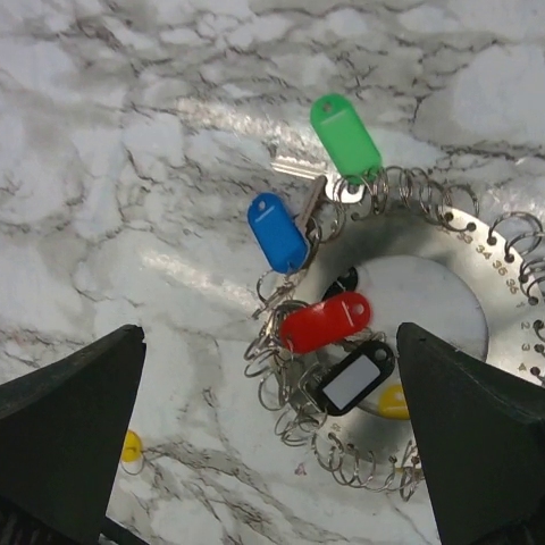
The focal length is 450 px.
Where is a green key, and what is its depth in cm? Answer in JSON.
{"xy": [336, 124], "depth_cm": 22.5}
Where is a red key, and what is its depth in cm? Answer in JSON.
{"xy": [340, 317], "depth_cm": 23.3}
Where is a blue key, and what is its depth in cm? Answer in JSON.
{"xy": [281, 241], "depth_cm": 23.1}
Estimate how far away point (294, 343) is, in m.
0.237
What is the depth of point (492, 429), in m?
0.080
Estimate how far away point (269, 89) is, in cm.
23.8
